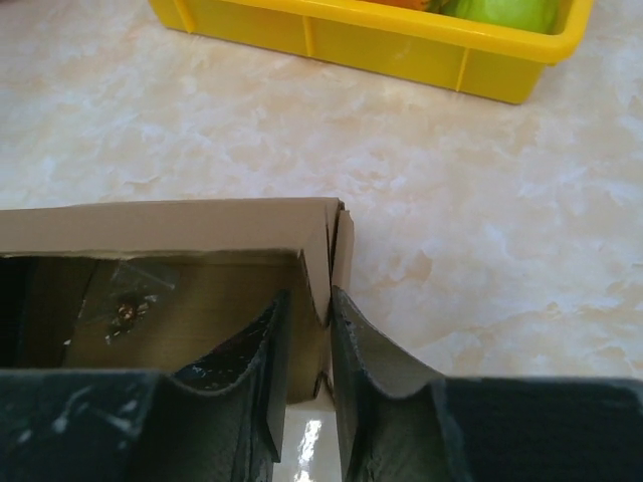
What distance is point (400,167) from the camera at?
0.281m
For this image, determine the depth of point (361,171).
0.283m
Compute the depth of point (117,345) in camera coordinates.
0.242m
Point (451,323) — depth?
0.228m
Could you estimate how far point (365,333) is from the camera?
0.100m
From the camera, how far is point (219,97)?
0.333m
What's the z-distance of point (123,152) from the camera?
0.319m
